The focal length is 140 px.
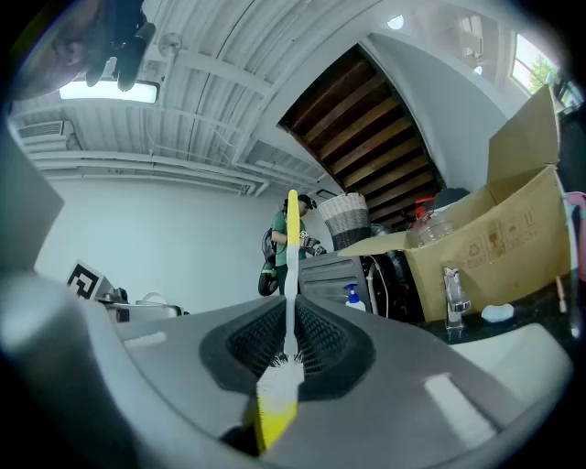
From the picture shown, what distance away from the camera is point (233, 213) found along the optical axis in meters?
2.207

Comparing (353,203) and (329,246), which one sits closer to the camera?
(353,203)

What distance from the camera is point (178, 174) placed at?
1620 mm

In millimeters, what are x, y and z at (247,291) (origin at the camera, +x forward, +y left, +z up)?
(1962, 701, -962)

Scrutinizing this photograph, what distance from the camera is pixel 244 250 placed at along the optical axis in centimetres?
214.0

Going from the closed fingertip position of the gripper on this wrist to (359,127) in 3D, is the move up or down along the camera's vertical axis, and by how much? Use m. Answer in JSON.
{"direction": "up", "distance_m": 1.246}

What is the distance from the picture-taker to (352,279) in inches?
27.60

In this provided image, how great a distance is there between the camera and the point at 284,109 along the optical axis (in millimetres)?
1238

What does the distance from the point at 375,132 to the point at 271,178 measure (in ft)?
5.796

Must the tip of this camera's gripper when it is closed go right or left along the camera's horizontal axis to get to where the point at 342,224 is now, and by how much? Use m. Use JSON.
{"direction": "right", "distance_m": 0.382}

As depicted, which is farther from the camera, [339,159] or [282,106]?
[339,159]

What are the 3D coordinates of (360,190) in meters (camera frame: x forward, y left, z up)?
(2.028, -1.059, 0.619)

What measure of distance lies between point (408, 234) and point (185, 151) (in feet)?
8.357

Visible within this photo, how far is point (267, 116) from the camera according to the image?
4.218ft

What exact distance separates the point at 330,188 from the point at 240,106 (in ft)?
8.410

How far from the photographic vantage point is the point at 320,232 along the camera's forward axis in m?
3.387

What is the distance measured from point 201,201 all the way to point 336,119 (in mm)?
2181

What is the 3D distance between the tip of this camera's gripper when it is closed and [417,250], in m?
0.421

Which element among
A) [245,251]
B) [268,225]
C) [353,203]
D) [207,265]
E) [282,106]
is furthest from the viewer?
[268,225]

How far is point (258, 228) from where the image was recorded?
243.8 centimetres

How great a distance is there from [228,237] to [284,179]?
1380mm

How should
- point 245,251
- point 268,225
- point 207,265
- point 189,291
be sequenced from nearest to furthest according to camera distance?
point 189,291, point 207,265, point 245,251, point 268,225

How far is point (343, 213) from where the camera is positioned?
1016mm

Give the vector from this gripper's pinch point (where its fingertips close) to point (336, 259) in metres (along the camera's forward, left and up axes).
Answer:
(0.680, -0.261, -0.128)

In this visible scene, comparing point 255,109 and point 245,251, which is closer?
point 255,109

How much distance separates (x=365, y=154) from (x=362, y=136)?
0.225 meters

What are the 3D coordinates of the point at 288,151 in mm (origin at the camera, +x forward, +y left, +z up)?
(1863, 66, 1129)
